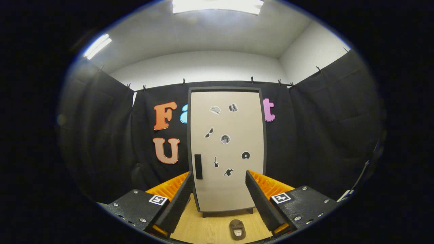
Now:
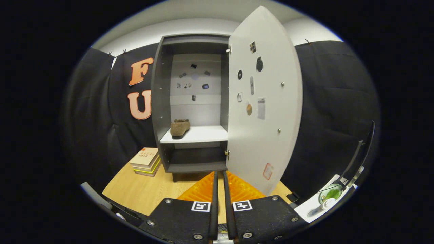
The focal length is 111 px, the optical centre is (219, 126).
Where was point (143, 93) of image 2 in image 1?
[169, 140]
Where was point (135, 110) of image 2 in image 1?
[161, 155]
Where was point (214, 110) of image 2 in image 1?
hidden
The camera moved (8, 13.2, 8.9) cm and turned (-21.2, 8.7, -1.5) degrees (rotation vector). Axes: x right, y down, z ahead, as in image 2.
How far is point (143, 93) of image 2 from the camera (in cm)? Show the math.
Match in image 1: (169, 140)
Lens distortion: too large to triangulate
Estimated depth ≈ 82.8 cm
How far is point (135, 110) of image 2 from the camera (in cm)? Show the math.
Match in image 1: (161, 155)
Lens distortion: too large to triangulate
Estimated depth ≈ 86.0 cm
